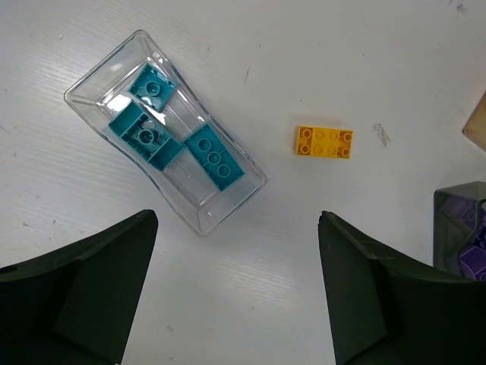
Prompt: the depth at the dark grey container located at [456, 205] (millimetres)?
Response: 367 millimeters

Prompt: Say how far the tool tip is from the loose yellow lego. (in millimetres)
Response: 203 millimeters

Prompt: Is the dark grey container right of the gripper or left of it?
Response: Right

